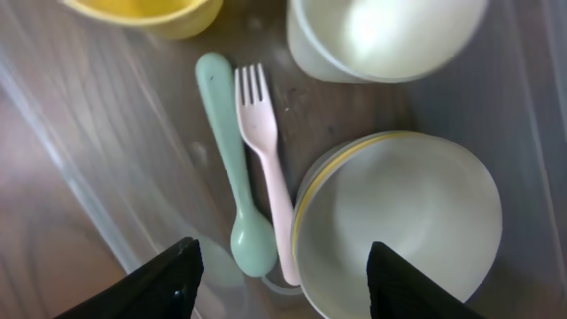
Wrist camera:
What is the true 3D distance from the green spoon located at x=236, y=177 to the utensils located at x=281, y=219? Answer in a sentence. As the crow flies, the green spoon located at x=236, y=177 to the utensils located at x=281, y=219 is 4.2 centimetres.
Depth to the pink fork located at x=265, y=168, please. Answer in a sentence. The camera sees the pink fork located at x=265, y=168 at a depth of 19.7 centimetres.
What's the camera depth reading for the green spoon located at x=236, y=177? Answer in a sentence. The green spoon located at x=236, y=177 sits 19.8 centimetres from the camera.
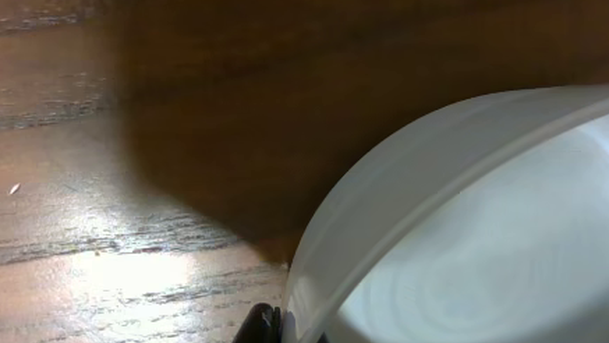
What is the true 3D distance from the spot at x=397, y=62 to the translucent white bowl located at x=505, y=247? Answer in a sentence. As the crow flies, the spot at x=397, y=62 to the translucent white bowl located at x=505, y=247 is 5.3 centimetres.
Depth to the spot at x=434, y=3, please. Answer in a sentence. The camera sees the spot at x=434, y=3 at a depth of 9.4 centimetres.
What's the camera depth reading for the spot at x=446, y=331? Answer in a sentence. The spot at x=446, y=331 sits 11.9 centimetres from the camera.
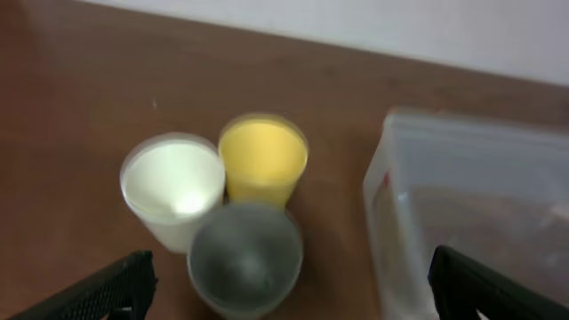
What is the true 3D distance from the yellow cup located at x=262, y=156 to the grey cup located at x=244, y=258? Answer in a sentence. As the crow flies, the yellow cup located at x=262, y=156 to the grey cup located at x=244, y=258 is 10.2 centimetres.
Depth to the white cup located at x=174, y=182, please. Answer in a sentence. The camera sees the white cup located at x=174, y=182 at a depth of 27.0 centimetres.
What's the camera depth reading for the grey cup located at x=244, y=258? Answer in a sentence. The grey cup located at x=244, y=258 sits 27.3 centimetres from the camera.
